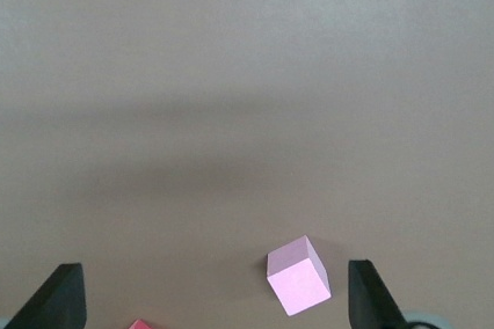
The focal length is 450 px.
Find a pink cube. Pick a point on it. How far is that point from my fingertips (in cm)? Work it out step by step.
Where the fingertips would meet: pixel (217, 267), depth ≈ 16.4 cm
Pink cube: pixel (297, 275), depth ≈ 55.2 cm
Forward = object depth - fingertip depth = 55.2 - 16.4 = 38.8 cm
Right of the fingertips ≈ 7.2 cm
Down from the fingertips ≈ 15.2 cm
Total distance = √(forward² + right² + down²) = √(38.8² + 7.2² + 15.2²) = 42.3 cm
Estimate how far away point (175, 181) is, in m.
0.609
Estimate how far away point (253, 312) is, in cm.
63.1
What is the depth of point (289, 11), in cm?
56.7
